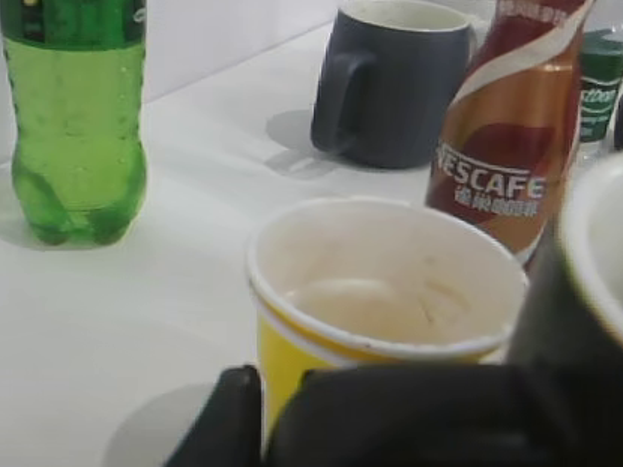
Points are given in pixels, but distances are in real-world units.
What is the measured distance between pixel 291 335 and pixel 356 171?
0.268m

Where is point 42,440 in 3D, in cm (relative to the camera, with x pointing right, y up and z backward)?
(-8.5, -6.6, -23.1)

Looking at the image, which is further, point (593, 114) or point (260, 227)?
point (593, 114)

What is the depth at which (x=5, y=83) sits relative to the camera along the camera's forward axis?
0.382 m

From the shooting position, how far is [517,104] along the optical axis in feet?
0.978

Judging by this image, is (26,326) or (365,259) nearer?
(365,259)

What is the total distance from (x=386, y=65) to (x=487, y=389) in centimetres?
34.4

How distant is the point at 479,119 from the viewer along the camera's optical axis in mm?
308

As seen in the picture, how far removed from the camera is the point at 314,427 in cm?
8.3

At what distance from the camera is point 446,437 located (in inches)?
2.96

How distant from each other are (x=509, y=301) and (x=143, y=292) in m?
0.167

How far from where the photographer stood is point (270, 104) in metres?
0.516

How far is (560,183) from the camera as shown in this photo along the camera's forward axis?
12.60 inches

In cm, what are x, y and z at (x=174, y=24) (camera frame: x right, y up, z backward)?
(-9.4, 14.4, -50.2)

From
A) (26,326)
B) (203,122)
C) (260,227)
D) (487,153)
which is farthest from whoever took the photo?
(203,122)

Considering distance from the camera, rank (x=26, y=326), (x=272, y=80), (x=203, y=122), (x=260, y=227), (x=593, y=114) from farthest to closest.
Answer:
(x=272, y=80), (x=203, y=122), (x=593, y=114), (x=26, y=326), (x=260, y=227)

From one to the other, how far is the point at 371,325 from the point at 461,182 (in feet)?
0.395

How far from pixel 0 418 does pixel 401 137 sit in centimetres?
26.9

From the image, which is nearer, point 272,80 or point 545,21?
point 545,21

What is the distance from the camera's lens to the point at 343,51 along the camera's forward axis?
416mm

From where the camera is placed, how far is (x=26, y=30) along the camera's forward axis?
0.919ft

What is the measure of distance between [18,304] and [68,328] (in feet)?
0.085

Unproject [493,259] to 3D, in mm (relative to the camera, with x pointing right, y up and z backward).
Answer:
(48, -7, -201)
